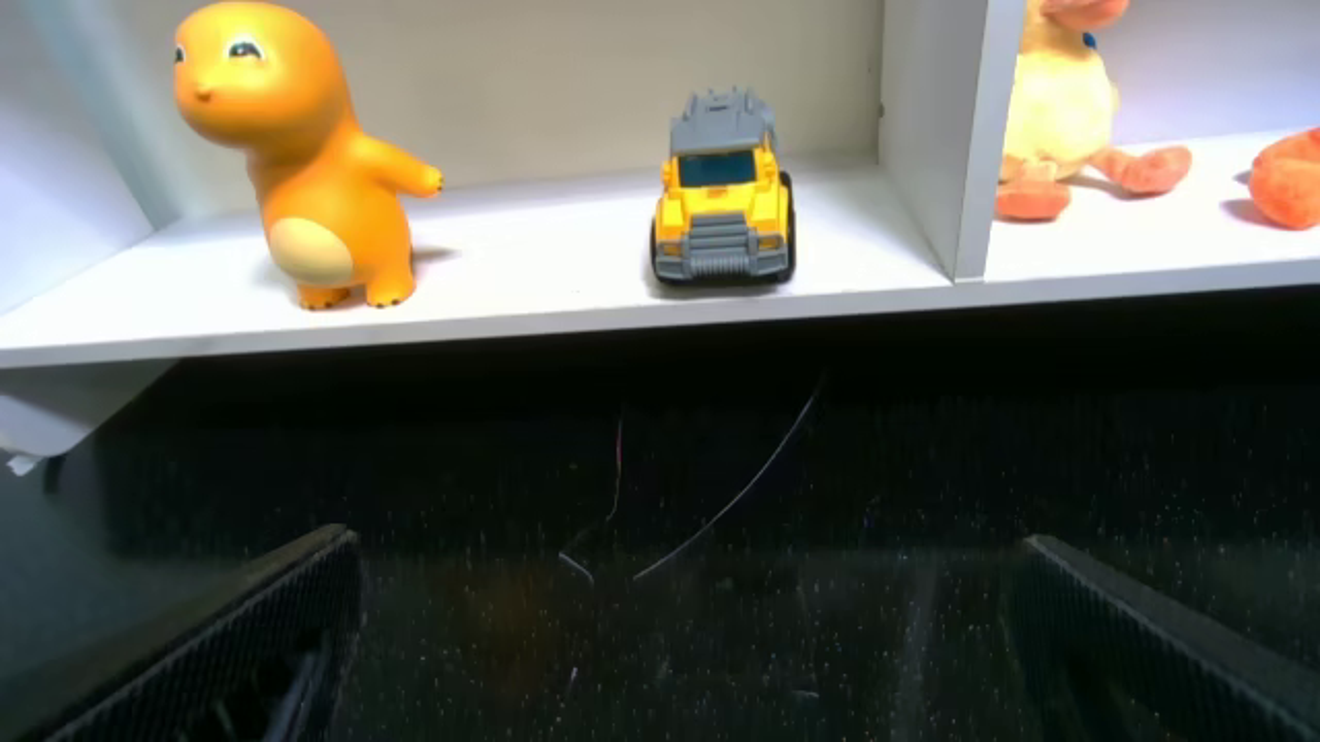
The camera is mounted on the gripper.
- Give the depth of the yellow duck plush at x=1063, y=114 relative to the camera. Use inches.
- roughly 12.6 inches
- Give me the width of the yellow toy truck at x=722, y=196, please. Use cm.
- roughly 5.4 centimeters
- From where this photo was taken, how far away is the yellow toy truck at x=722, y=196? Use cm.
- roughly 28.0 centimeters
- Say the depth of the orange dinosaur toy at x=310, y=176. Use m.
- roughly 0.287 meters
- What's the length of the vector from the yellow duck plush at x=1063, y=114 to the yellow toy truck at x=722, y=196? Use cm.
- roughly 18.1 centimeters
